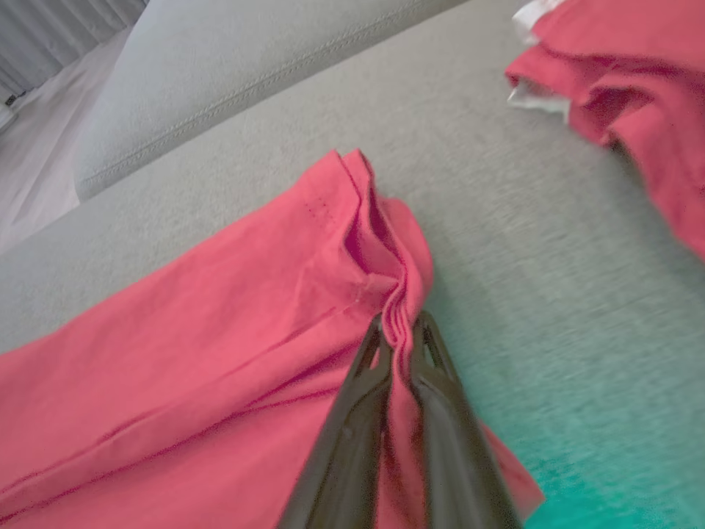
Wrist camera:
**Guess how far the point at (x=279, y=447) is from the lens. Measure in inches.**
3.9 in.

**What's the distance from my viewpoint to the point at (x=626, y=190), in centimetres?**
11.4 cm.

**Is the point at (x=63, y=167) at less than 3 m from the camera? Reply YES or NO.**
YES.

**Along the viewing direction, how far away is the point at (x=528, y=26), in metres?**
0.150 m.

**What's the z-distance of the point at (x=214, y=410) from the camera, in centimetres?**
10.9 cm.

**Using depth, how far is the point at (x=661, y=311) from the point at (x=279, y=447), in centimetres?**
11.2 cm.

